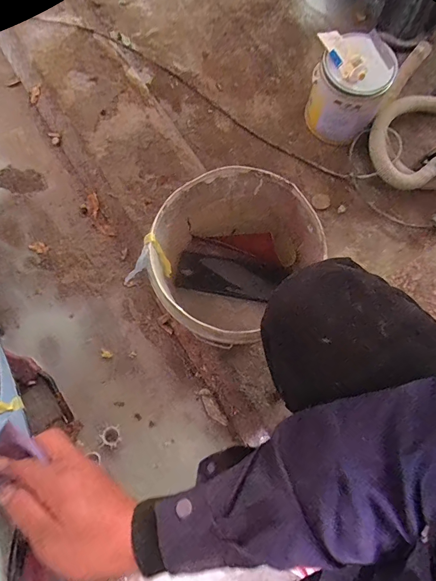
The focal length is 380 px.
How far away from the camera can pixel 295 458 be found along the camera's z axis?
324 mm

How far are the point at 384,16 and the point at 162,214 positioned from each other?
0.968m

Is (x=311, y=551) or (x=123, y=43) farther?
(x=123, y=43)

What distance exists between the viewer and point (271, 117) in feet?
3.172

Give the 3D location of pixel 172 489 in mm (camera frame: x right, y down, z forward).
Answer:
(-88, 387, 733)

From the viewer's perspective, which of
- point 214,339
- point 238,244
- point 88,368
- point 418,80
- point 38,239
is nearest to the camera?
point 214,339

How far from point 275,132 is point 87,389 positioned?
76.1cm

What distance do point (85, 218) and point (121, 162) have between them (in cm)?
15.4

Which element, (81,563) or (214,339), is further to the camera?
(214,339)

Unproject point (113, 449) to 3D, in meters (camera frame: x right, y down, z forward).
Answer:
(-0.209, 0.316, 0.753)

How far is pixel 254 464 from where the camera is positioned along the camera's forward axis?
33.6cm

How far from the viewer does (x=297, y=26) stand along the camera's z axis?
106.5cm

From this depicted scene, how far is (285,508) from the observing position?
0.309m

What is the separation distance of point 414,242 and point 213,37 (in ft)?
2.480

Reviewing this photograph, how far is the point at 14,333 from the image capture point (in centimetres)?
81.0

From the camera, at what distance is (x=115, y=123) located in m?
0.902

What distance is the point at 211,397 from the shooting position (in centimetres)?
76.9

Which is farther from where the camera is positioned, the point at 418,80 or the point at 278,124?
the point at 418,80

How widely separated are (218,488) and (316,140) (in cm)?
86.0

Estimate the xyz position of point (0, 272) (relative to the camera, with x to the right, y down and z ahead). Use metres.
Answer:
(-0.488, -0.040, 0.845)

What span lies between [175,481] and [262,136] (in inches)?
32.53

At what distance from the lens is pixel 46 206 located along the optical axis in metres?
0.903

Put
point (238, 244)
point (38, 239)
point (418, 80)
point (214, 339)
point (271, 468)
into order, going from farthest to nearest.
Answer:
1. point (418, 80)
2. point (38, 239)
3. point (238, 244)
4. point (214, 339)
5. point (271, 468)
